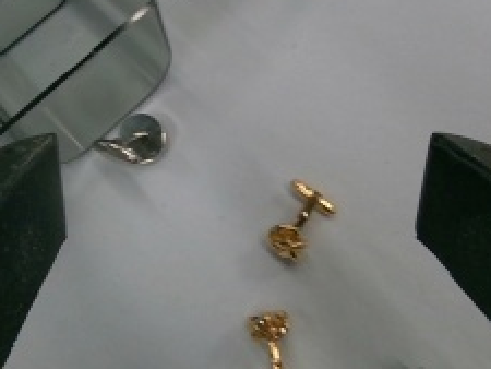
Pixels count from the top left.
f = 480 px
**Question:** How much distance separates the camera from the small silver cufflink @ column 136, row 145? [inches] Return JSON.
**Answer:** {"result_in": 6.9}

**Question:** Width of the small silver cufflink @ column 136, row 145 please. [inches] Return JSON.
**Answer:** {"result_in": 0.8}

